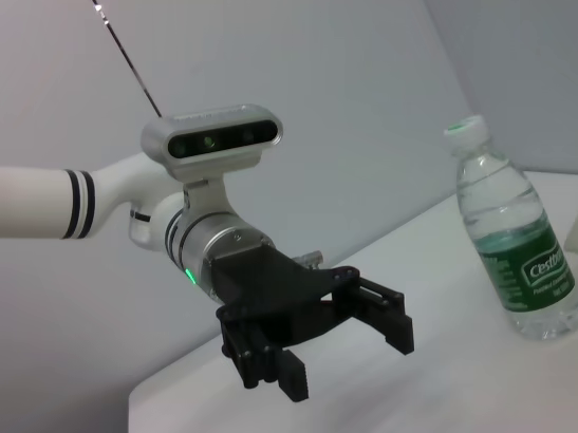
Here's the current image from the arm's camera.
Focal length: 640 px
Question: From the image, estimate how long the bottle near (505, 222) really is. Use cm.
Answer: 18.0 centimetres

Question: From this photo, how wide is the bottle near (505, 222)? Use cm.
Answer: 5.8 centimetres

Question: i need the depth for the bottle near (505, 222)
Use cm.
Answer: 47.4 centimetres

